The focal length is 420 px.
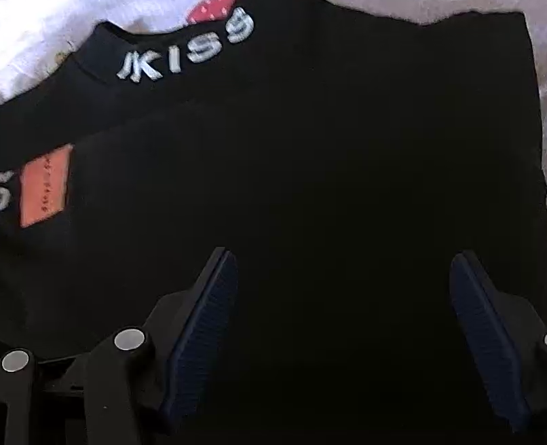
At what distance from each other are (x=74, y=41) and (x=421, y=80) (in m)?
0.290

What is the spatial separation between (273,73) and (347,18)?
0.168 feet

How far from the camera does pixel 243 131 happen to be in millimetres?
185

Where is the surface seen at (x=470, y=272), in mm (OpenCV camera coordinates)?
(48, 14, 96)

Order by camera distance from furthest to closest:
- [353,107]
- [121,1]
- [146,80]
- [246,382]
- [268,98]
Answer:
[121,1] → [146,80] → [268,98] → [353,107] → [246,382]

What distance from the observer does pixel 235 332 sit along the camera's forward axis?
14.4 centimetres

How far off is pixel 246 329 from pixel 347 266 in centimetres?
4.1

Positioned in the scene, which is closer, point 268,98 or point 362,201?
point 362,201

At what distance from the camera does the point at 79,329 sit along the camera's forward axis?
0.167 meters

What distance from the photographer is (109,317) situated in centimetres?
16.4

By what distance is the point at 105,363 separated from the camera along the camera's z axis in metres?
0.074

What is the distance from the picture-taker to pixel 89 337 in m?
0.163

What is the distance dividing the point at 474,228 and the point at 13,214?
9.47 inches

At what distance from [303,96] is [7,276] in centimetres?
18.7

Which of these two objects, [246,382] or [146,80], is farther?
[146,80]

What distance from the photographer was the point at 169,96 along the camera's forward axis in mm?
216

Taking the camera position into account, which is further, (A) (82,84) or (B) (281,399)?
(A) (82,84)

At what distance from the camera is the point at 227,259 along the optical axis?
114 millimetres

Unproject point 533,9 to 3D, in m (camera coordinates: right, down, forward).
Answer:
(0.144, -0.117, 0.178)

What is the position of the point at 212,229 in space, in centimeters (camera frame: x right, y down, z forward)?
(-2.4, 0.3, 16.7)

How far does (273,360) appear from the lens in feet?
0.444

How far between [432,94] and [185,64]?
0.466ft

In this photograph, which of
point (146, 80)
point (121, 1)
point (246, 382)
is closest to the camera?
point (246, 382)
